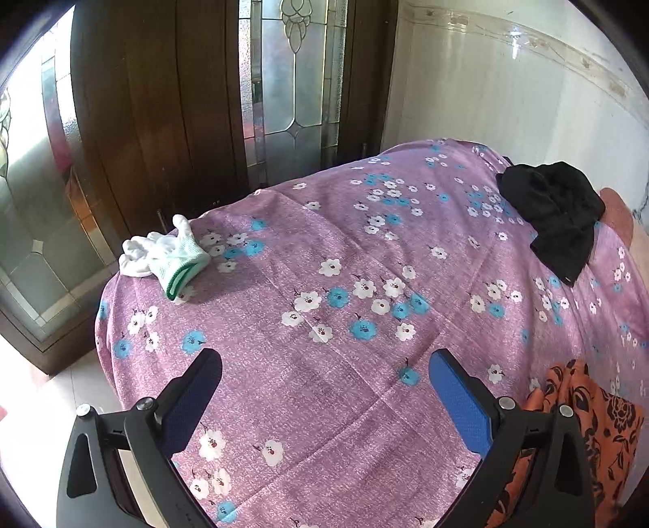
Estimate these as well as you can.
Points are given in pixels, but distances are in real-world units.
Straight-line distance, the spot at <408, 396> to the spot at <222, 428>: 0.147 meters.
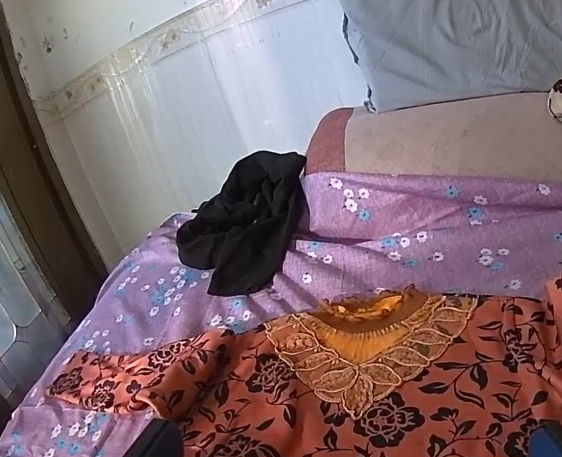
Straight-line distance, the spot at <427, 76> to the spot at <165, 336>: 0.705 meters.
